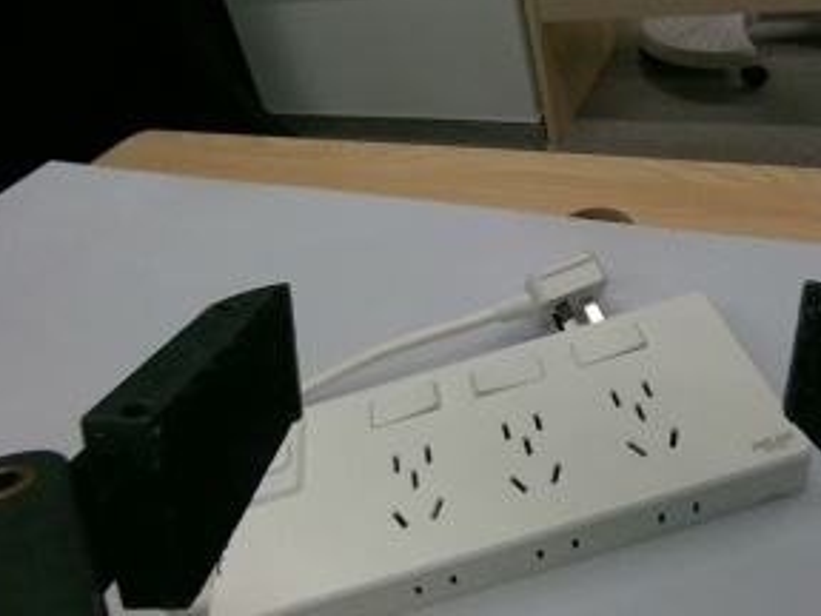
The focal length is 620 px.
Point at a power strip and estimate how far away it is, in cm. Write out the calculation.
Location: (497, 466)
Edge pixels: (462, 364), (524, 575)
Size in pixels = √((524 − 462)² + (575 − 364)²) = 220 px
Physical size ≈ 8.5 cm
Depth = focal length × physical size ÷ size in pixels = 620 × 8.5 ÷ 220 = 24.0 cm
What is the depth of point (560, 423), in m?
0.235
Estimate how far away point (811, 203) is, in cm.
36.6
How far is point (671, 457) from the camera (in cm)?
21.5
